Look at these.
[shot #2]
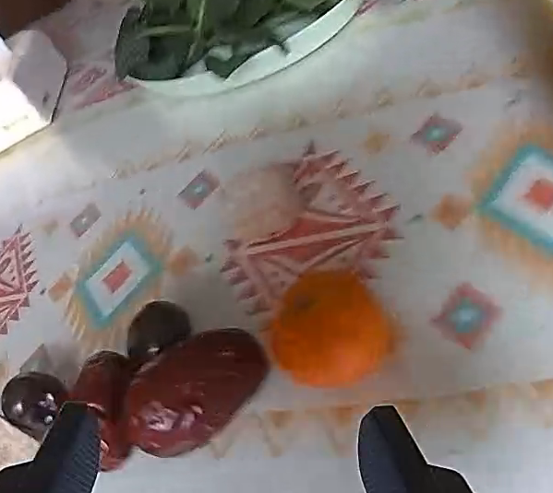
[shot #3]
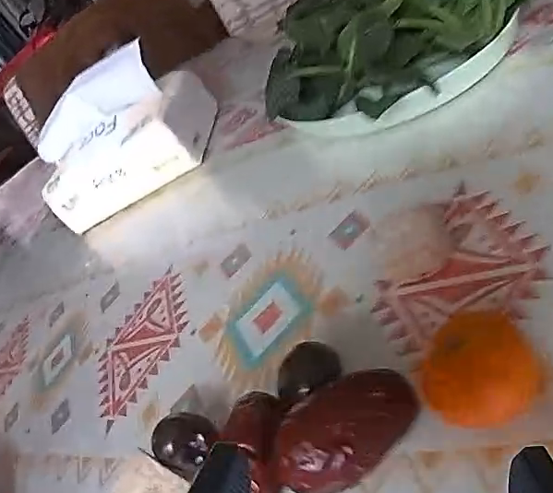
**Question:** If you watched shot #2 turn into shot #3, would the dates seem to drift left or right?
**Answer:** Right.

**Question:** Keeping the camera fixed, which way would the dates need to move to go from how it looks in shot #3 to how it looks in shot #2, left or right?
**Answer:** Left.

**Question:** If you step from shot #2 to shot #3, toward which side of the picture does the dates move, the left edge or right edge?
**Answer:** Right edge.

